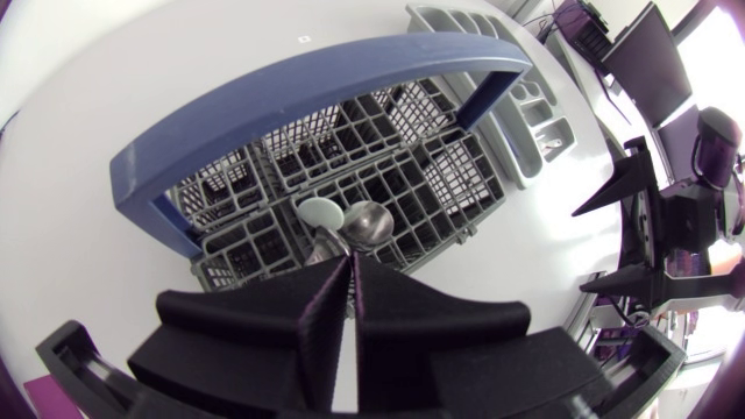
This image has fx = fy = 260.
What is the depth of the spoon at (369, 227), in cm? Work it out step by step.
Real size ≈ 2.5 cm
Edge pixels: (355, 204), (379, 244)
Size in the image = √((379 - 355)² + (244 - 204)²) = 47 px
Depth = focal length × real size / size in the image = 260 × 2.5 / 47 = 13.8 cm
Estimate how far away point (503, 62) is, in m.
0.099
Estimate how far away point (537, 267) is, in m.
0.325
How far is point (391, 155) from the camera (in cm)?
17.3
